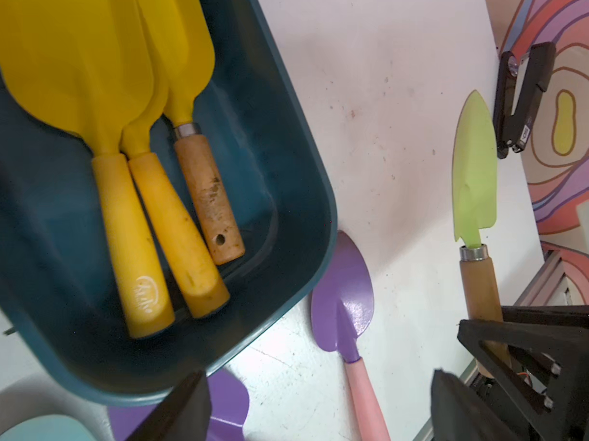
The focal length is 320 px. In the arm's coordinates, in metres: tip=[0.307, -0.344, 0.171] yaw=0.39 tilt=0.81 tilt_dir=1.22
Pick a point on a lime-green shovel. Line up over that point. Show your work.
Lime-green shovel: pixel (475, 164)
Spot straight below the gripper: (195, 313)
Error right in the image ≈ 0.163 m
Error up in the image ≈ 0.092 m
Image right, in the arm's axes = (cos(yaw), sin(yaw)) = (cos(0.39), sin(0.39)) = (0.925, 0.380)
Image up, in the arm's axes = (-sin(yaw), cos(yaw)) = (-0.380, 0.925)
Move = error right · image right + error up · image up = 0.163 · (0.925, 0.380) + 0.092 · (-0.380, 0.925) = (0.116, 0.147) m
Goal = tip + move = (0.307, -0.344) + (0.116, 0.147) = (0.423, -0.197) m
Length of the move = √(0.116² + 0.147²) = 0.187 m
Lined up before moving (within 0.02 m)? 0.187 ≥ 0.02, so no
